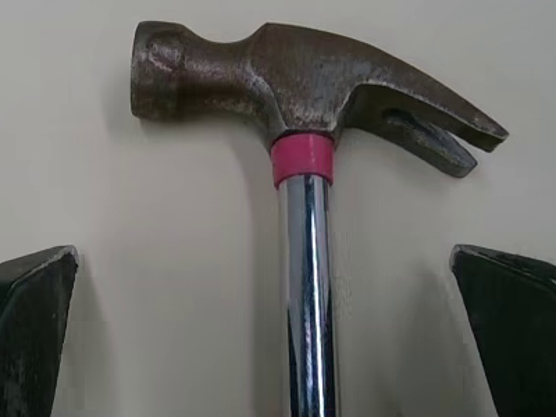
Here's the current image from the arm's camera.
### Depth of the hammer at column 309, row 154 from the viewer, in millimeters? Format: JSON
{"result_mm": 103}

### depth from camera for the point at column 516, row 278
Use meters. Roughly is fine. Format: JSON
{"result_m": 0.08}

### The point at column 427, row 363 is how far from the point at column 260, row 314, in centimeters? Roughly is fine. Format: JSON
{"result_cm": 3}

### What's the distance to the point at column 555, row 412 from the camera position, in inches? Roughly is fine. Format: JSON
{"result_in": 3}

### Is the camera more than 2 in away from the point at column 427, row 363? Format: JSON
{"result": true}

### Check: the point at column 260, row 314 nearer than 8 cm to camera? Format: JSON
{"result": false}

